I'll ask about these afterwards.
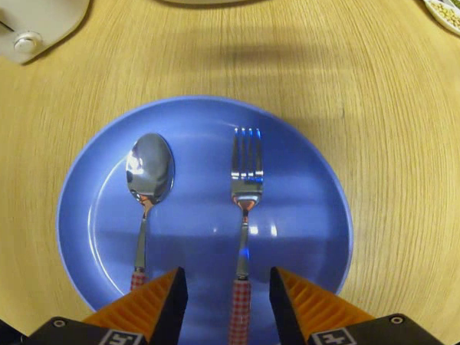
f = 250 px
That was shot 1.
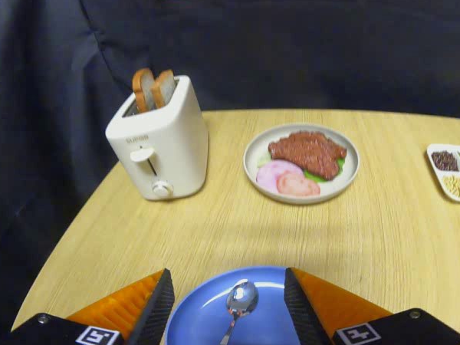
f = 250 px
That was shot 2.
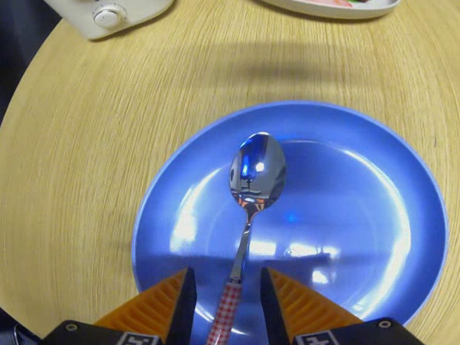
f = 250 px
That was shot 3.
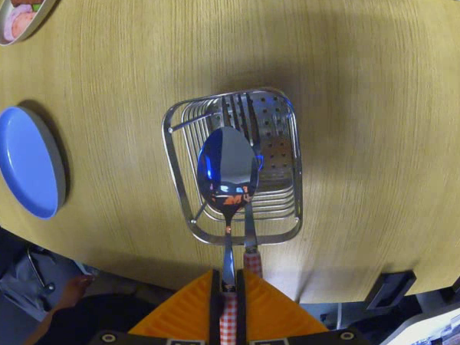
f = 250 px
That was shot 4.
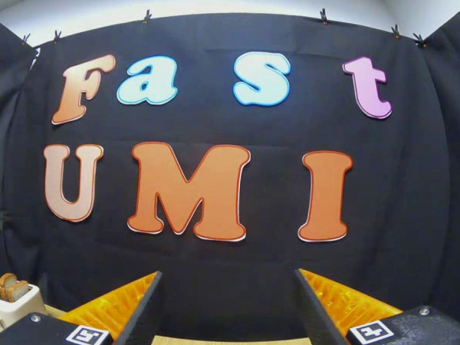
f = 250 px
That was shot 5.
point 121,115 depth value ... 75.6 centimeters
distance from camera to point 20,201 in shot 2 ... 58.4 centimeters
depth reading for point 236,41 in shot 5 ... 77.0 centimeters
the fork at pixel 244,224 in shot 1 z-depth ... 16.4 centimeters
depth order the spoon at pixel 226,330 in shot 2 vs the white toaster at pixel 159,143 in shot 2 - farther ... The white toaster
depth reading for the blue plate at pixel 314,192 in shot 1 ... 15.3 centimeters
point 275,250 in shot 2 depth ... 31.3 centimeters
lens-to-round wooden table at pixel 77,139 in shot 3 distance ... 21.0 centimeters
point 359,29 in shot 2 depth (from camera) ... 42.9 centimeters
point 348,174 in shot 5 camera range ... 67.5 centimeters
